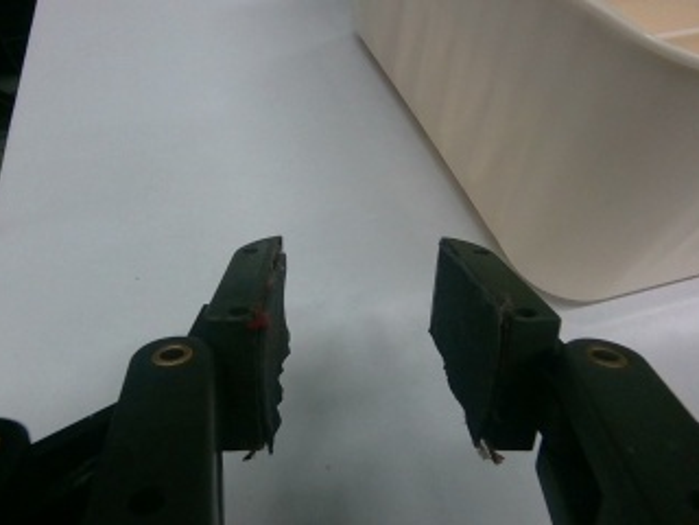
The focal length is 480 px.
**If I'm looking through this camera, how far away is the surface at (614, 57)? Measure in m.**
Roughly 0.106m

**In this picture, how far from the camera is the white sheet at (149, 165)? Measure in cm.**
Roughly 20.5cm

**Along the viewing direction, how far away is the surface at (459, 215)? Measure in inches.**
Roughly 7.7in

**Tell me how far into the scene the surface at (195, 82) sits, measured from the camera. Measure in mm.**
Roughly 246mm

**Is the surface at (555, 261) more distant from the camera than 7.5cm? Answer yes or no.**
Yes

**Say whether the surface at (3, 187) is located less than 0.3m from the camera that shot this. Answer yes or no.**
Yes

